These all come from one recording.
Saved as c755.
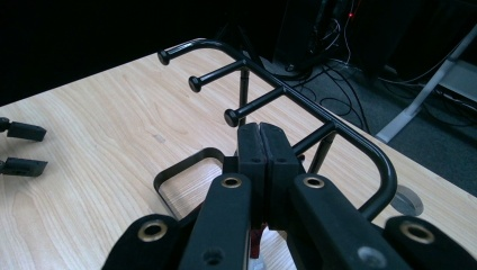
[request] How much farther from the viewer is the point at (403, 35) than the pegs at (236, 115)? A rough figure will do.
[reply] 42 inches.
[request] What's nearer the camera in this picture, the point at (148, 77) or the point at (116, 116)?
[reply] The point at (116, 116).
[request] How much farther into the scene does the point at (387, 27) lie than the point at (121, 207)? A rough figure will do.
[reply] 41 inches.
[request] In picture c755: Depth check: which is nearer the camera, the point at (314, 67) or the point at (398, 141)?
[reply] The point at (398, 141).
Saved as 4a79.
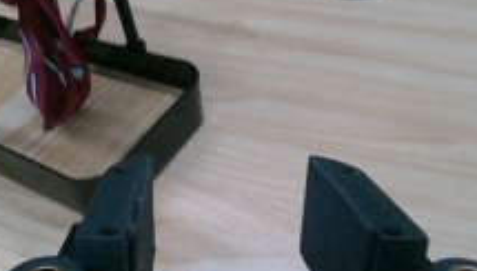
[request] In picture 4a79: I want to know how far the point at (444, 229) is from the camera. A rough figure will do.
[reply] 8 inches.
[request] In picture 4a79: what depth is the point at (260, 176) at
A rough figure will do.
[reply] 10 inches.
